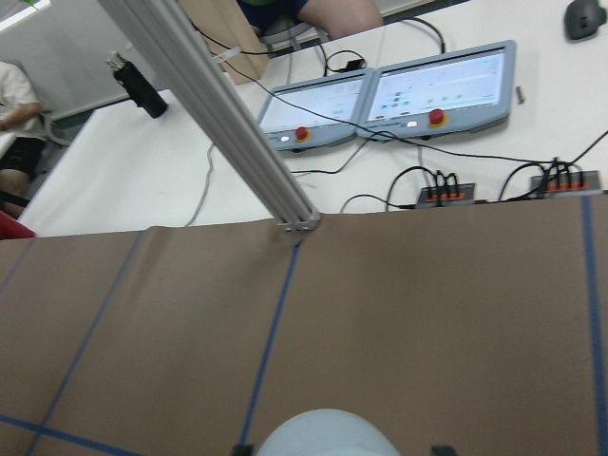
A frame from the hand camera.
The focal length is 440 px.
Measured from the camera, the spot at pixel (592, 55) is 811 mm away.
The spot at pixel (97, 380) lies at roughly 743 mm from the camera.
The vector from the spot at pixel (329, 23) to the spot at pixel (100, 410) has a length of 1214 mm.
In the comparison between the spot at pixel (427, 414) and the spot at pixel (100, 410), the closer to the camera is the spot at pixel (427, 414).
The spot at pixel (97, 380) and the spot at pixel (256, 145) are 495 mm apart.
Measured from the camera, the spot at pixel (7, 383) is 843 mm away.
